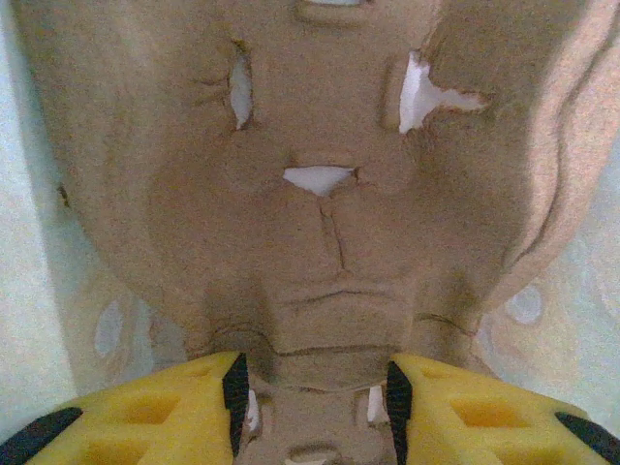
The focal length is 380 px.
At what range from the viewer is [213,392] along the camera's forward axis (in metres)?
0.069

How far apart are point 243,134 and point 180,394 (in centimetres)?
5.6

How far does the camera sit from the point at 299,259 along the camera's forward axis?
0.086 metres

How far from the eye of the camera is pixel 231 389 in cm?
7.9

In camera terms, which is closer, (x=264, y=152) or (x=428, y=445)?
(x=428, y=445)

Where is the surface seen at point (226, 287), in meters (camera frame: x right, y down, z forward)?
(-0.019, 0.013, 0.086)

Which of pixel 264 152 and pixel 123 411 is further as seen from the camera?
pixel 264 152

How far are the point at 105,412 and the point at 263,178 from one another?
56 millimetres

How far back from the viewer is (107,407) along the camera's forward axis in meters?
0.064

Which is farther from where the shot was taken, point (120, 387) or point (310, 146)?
point (310, 146)

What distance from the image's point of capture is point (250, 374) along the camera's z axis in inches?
3.76

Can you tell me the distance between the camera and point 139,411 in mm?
69

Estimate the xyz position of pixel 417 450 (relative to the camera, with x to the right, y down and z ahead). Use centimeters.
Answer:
(2.0, 4.0, 6.8)

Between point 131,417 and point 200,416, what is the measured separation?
0.015m

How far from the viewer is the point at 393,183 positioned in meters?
0.096

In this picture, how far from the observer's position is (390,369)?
87 mm

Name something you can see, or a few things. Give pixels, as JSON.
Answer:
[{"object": "brown pulp cup carrier", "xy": [320, 242]}]
